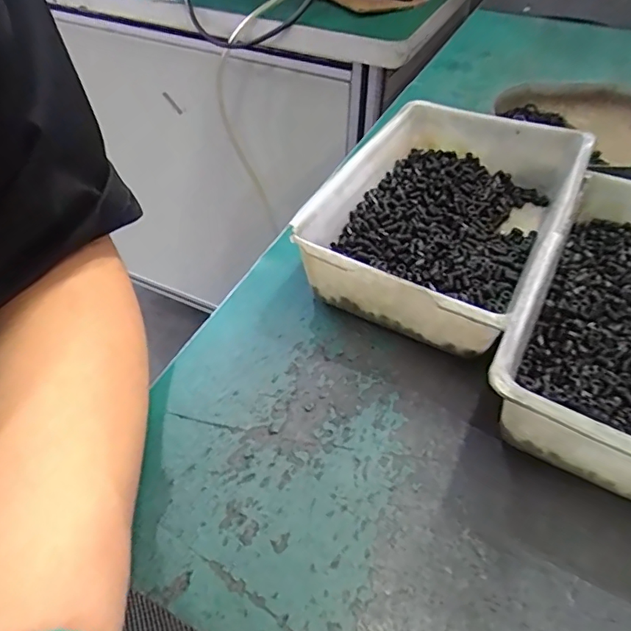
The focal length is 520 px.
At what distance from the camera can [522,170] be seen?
0.386m

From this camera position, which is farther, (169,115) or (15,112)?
(169,115)

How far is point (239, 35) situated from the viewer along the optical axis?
2.185 ft

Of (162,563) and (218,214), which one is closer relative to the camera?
(162,563)

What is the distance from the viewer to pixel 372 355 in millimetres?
301

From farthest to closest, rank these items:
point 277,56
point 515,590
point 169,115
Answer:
point 169,115 → point 277,56 → point 515,590

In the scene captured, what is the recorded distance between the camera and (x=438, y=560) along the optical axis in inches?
8.78

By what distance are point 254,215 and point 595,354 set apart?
0.668m

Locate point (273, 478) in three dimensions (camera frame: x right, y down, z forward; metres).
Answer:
(-0.020, 0.079, 0.251)

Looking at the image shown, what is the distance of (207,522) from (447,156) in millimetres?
307

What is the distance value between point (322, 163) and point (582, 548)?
25.90 inches

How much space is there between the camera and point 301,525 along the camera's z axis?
0.235 metres

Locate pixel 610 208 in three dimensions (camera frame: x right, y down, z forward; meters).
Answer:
(0.187, -0.068, 0.330)

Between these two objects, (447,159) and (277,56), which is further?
(277,56)

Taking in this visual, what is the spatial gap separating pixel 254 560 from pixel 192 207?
2.593 ft

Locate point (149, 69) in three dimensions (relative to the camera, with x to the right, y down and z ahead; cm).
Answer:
(-25.9, -38.4, 81.1)

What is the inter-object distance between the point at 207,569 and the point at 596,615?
0.522ft

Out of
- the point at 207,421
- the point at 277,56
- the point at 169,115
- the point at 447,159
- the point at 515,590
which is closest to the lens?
the point at 515,590

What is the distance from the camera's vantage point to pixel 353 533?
23.2cm

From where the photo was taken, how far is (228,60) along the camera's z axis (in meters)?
0.732

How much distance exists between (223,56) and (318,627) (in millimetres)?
689

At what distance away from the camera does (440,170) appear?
39.0 centimetres

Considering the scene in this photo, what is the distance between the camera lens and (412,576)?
219 mm
